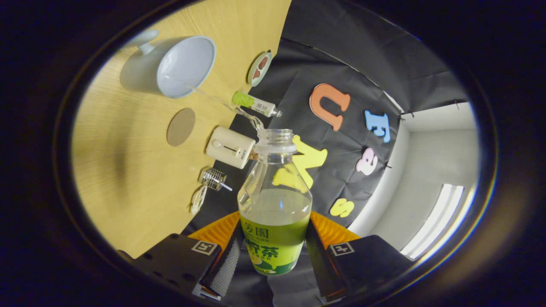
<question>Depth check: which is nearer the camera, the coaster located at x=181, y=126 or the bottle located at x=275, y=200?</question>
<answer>bottle</answer>
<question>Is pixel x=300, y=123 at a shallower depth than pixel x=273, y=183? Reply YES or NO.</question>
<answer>NO.</answer>
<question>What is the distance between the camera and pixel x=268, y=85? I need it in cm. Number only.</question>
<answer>70.3</answer>
